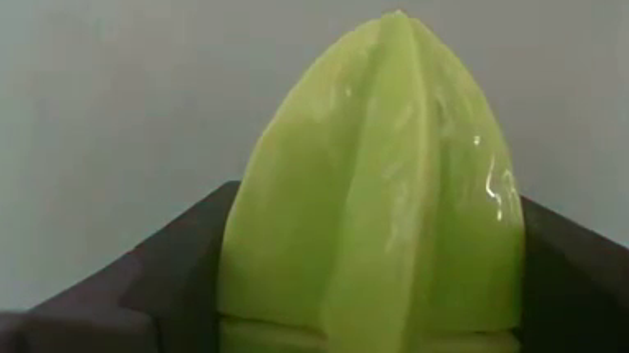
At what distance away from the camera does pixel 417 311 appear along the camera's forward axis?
8.1 centimetres

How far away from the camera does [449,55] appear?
0.090 metres

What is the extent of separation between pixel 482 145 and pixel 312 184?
1.12 inches

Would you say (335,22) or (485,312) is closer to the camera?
(485,312)

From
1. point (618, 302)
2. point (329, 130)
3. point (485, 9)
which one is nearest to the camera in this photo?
point (618, 302)

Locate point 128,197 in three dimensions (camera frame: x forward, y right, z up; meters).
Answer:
(0.134, -0.047, -0.005)

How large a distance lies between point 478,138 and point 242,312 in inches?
1.83

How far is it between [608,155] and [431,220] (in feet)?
0.238

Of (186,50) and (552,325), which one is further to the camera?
(186,50)

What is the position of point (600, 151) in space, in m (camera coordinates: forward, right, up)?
(0.129, 0.068, 0.006)

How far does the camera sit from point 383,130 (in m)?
0.084

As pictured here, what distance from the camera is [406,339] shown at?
8.0 centimetres

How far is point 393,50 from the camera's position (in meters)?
0.088

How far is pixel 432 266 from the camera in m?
0.083

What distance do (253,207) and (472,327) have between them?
3.9 cm

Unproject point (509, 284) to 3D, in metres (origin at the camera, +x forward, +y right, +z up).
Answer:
(0.086, 0.031, -0.017)

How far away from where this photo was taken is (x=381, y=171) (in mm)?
83

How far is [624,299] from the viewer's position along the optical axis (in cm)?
6.3

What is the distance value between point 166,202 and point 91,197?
0.020 m

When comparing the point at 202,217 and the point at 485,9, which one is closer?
the point at 202,217

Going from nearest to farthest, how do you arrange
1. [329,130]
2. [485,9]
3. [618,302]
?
[618,302]
[329,130]
[485,9]

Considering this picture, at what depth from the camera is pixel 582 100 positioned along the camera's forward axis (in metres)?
0.128

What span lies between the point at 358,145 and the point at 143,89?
72mm
